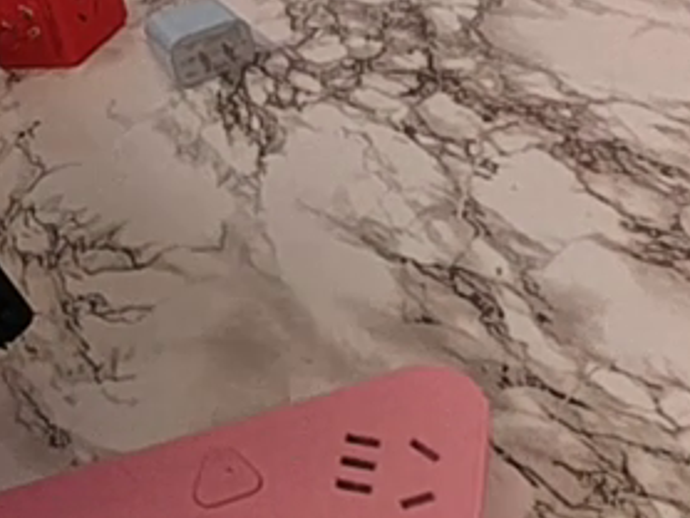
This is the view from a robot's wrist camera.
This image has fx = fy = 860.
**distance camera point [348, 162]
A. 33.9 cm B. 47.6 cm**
A. 33.9 cm

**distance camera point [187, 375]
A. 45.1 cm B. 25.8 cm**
B. 25.8 cm

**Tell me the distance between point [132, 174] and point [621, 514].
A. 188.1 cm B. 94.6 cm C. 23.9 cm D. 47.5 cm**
C. 23.9 cm

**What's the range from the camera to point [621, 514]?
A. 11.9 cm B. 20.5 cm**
B. 20.5 cm

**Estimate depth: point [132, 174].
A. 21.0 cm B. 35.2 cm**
B. 35.2 cm

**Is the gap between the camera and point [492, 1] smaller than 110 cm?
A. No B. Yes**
B. Yes

